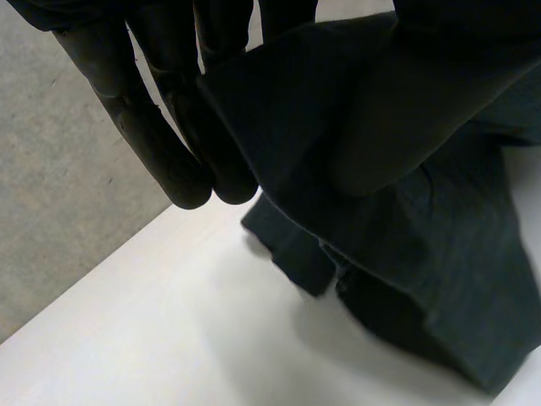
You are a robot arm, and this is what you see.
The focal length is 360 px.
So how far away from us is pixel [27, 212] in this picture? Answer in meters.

0.548 meters

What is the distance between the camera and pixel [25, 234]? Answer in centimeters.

55.6 centimeters

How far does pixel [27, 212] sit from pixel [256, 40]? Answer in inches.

18.8 inches

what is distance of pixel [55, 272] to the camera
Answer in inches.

23.3 inches

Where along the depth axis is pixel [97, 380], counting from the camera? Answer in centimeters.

41.4 centimeters

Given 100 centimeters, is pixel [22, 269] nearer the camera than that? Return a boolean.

True

